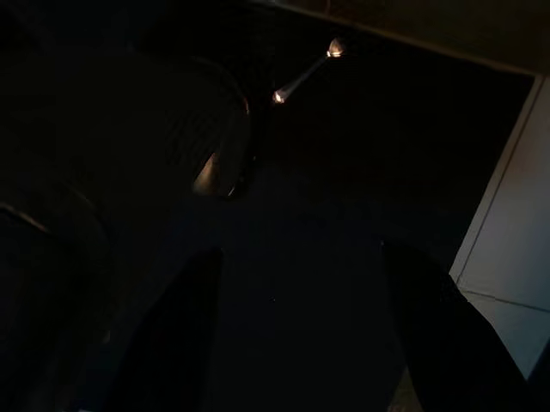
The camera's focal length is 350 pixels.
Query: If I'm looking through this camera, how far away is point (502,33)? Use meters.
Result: 0.394 m
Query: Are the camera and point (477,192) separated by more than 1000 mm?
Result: No
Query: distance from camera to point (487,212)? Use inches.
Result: 23.9 in
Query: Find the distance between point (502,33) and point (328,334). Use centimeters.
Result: 52.1 cm
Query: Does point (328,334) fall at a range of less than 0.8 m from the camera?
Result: Yes
